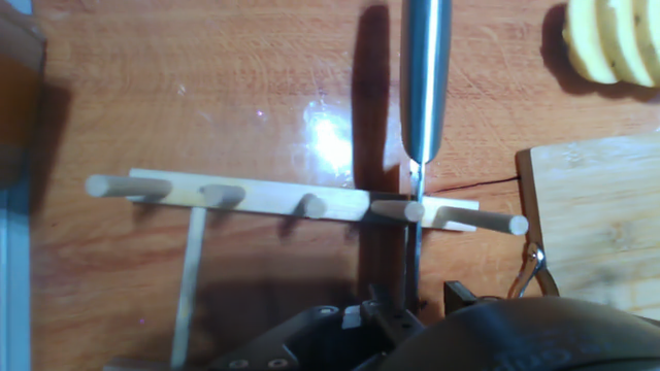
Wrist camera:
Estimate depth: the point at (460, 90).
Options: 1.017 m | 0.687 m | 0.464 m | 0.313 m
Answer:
0.313 m
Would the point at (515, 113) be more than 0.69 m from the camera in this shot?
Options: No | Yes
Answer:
No
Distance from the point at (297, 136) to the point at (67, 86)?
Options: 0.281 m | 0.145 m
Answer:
0.145 m
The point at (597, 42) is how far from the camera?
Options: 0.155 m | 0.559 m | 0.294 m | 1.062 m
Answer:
0.294 m
